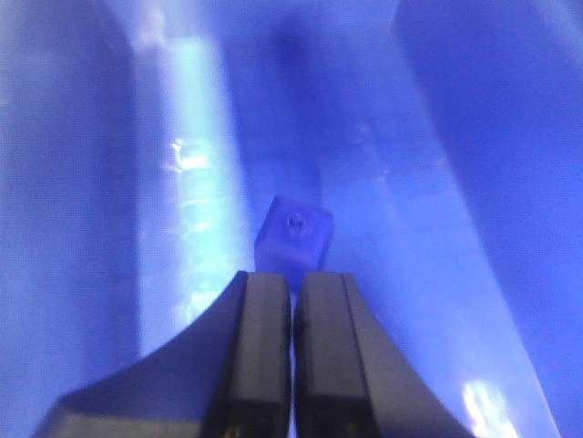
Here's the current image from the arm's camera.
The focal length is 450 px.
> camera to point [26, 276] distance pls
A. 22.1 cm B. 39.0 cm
A
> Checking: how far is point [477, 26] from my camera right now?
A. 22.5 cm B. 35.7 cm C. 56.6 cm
B
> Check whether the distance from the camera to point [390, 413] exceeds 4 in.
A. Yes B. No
B
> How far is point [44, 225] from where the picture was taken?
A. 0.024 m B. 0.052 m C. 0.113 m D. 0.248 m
D
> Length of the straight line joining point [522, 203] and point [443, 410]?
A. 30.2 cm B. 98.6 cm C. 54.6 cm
A
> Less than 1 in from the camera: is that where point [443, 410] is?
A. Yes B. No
B
